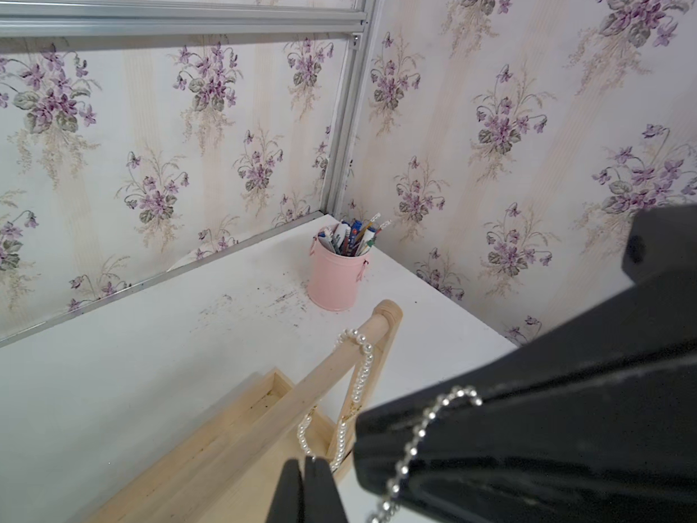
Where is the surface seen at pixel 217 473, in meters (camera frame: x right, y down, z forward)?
(-0.075, 0.112, 0.207)

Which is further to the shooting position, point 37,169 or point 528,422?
point 37,169

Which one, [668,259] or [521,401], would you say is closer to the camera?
[521,401]

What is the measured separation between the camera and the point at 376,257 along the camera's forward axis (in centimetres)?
82.9

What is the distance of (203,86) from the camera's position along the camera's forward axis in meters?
0.584

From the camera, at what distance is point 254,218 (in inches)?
31.99

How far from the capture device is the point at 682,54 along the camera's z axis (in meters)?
0.524

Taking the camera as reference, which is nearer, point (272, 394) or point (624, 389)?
point (624, 389)

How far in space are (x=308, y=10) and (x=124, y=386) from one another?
0.625 meters

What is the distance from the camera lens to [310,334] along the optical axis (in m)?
0.627

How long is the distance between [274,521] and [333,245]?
1.880ft

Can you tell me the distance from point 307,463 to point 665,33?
26.61 inches

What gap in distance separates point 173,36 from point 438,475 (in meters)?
0.614

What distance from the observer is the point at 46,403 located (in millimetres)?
441

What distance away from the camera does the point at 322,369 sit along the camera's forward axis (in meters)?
0.275

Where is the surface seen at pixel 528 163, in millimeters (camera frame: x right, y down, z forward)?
(299, -154, 676)

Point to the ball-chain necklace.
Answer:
[387, 505]

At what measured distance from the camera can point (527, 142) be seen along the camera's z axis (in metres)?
0.667
